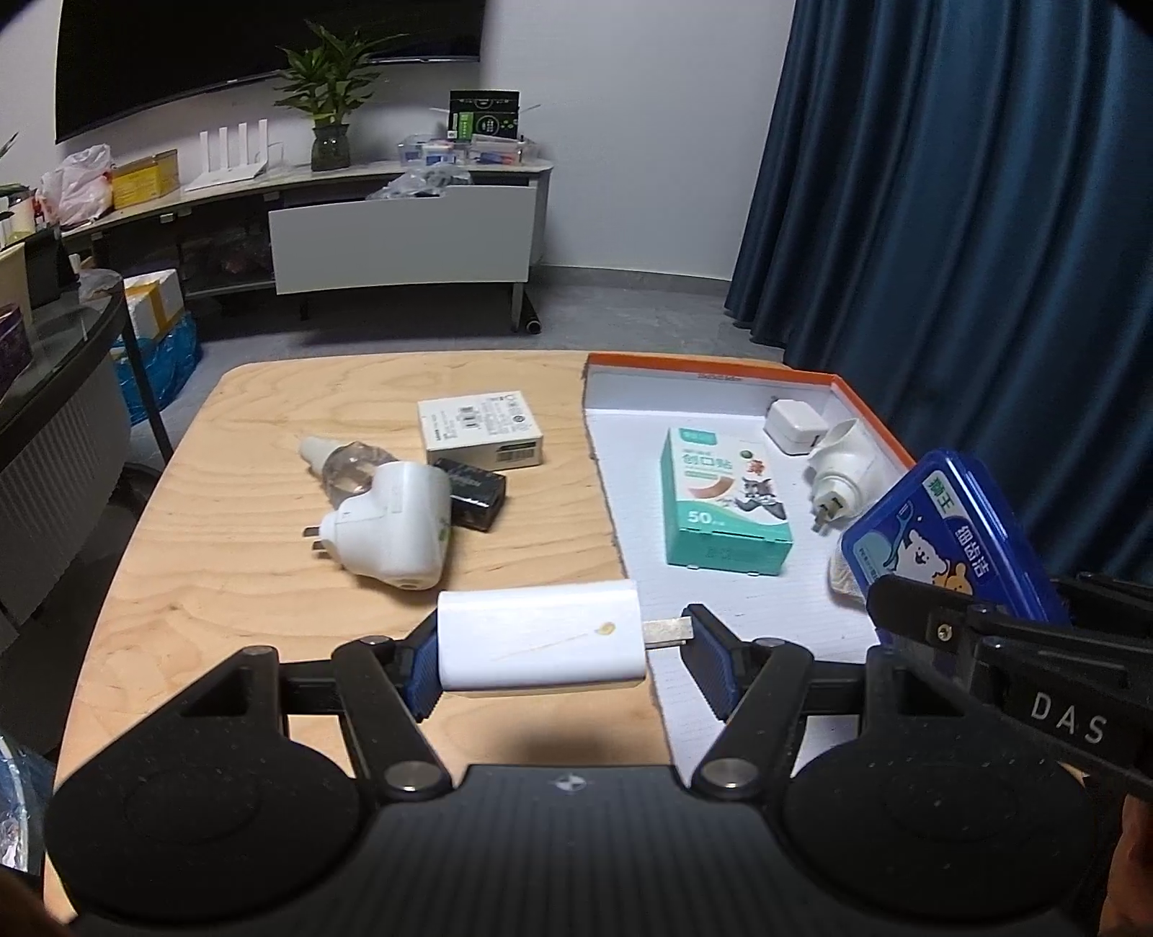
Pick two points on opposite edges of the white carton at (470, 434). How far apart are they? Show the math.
True size ≈ 7.5 cm
Endpoints: (424, 439), (538, 427)
Size in the image = √((538 − 424)² + (439 − 427)²) = 115 px
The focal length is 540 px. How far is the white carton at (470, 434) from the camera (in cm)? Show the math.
Depth = focal length × true size / size in the image = 540 × 7.5 / 115 = 35.2 cm
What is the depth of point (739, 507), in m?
0.303
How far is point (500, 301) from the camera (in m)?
1.523
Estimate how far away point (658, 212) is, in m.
1.567
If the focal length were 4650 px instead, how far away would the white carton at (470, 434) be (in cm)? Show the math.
Depth = focal length × true size / size in the image = 4650 × 7.5 / 115 = 303.3 cm
